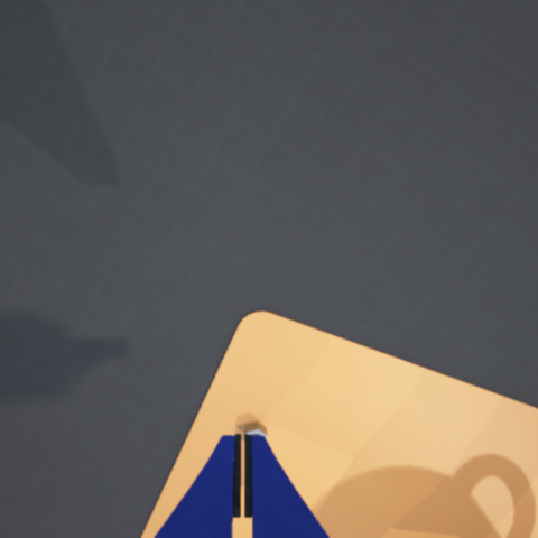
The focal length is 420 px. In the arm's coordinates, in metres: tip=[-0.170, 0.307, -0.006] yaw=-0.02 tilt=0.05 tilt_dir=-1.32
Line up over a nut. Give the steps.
Nut: at (256, 429)
Going straight down, the gripper lands at: (242, 333)
Offset right in the image ≈ 0.006 m
Offset up in the image ≈ -0.046 m
Image right, in the arm's axes = (cos(yaw), sin(yaw)) = (cos(-0.02), sin(-0.02)) = (1.000, -0.020)
Image up, in the arm's axes = (-sin(yaw), cos(yaw)) = (0.020, 1.000)
Move = offset right · image right + offset up · image up = 0.006 · (1.000, -0.020) + (-0.046) · (0.020, 1.000) = (0.005, -0.046) m
Goal = tip + move = (-0.170, 0.307) + (0.005, -0.046) = (-0.165, 0.261) m
Distance to move = √(0.005² + (-0.046)²) = 0.046 m
Lined up before the move (within 0.02 m)? 0.046 ≥ 0.02, so no
